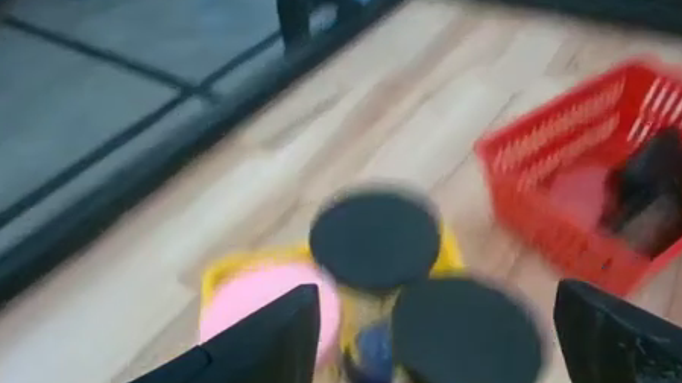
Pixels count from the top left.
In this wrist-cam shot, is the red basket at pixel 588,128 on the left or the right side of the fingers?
Right

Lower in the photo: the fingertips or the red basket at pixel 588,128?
The fingertips

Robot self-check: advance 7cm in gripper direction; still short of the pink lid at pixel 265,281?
Nope

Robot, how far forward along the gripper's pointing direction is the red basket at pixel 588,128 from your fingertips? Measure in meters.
0.233m

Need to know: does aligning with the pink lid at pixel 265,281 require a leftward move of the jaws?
Yep

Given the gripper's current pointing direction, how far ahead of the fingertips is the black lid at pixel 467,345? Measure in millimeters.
19mm

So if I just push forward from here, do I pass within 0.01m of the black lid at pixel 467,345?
Nope

